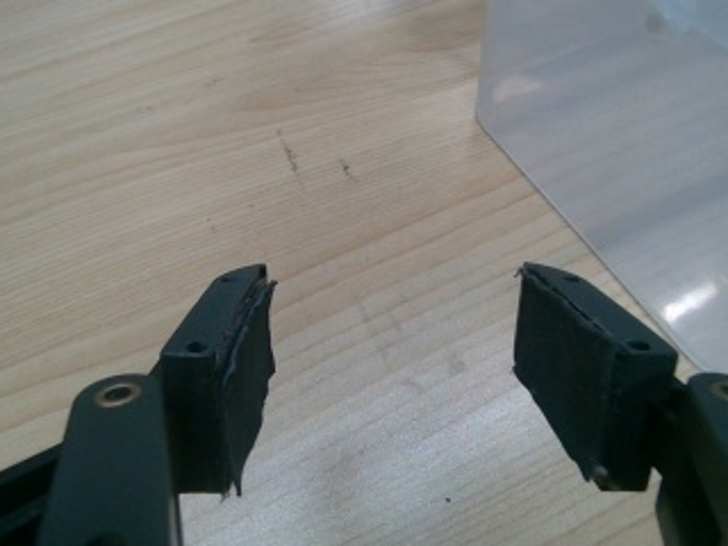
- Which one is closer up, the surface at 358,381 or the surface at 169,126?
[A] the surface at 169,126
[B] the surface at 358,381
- B
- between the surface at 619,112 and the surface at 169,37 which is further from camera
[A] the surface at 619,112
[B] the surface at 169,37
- B
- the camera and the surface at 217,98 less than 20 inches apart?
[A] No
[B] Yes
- B
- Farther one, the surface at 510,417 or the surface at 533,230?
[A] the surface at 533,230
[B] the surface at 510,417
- A
